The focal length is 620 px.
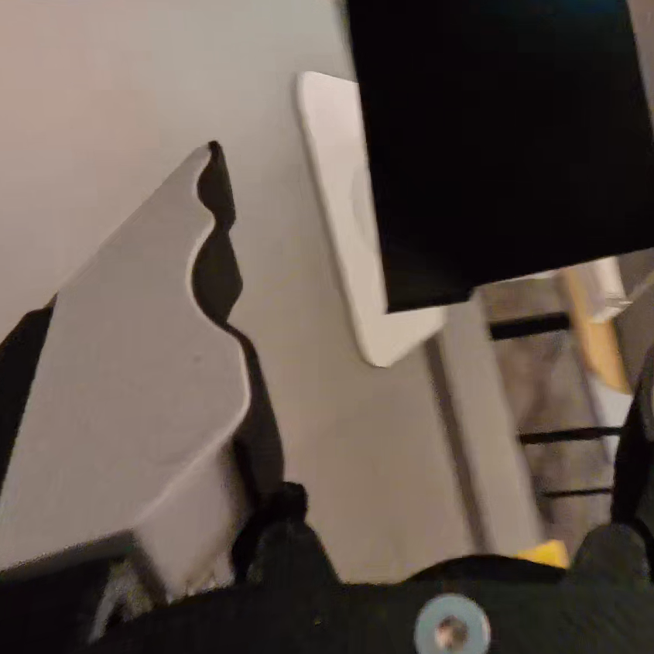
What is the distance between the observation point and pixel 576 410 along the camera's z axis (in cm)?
423.6

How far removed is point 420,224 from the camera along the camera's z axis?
0.150 metres

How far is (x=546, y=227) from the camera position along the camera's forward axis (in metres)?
0.137

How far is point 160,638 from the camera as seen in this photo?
0.058 meters

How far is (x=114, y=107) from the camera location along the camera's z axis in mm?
299

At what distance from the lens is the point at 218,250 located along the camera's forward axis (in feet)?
0.344
